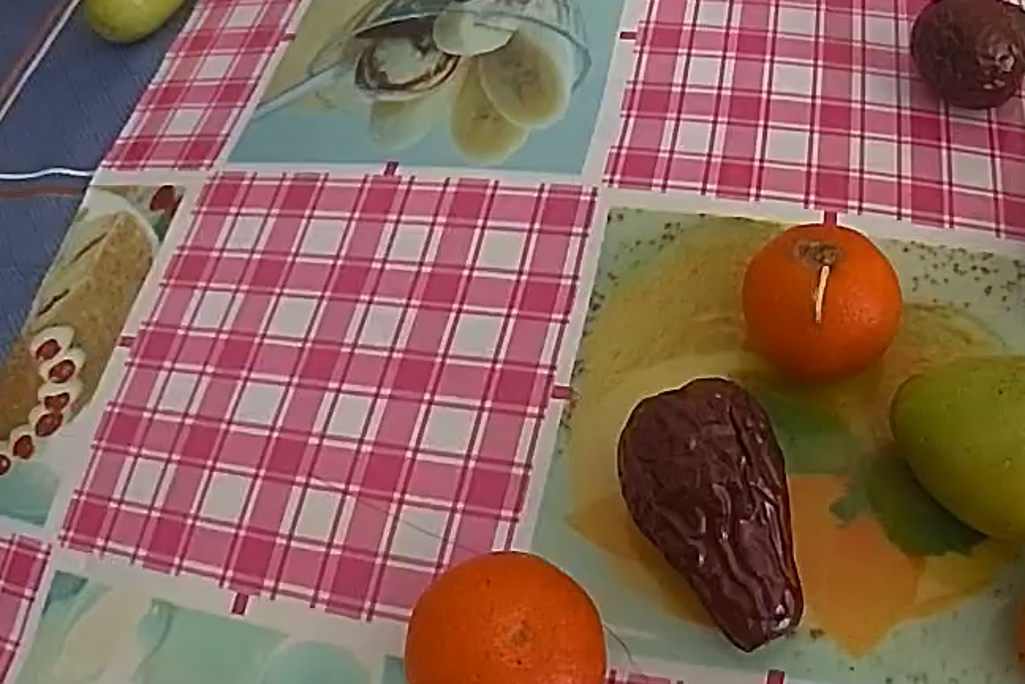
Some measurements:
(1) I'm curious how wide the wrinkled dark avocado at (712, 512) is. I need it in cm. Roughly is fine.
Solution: 3
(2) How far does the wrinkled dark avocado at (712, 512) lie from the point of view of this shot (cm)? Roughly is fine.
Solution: 18
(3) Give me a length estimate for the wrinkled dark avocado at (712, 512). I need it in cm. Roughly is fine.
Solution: 5
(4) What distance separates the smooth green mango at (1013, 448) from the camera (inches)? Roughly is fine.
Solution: 7
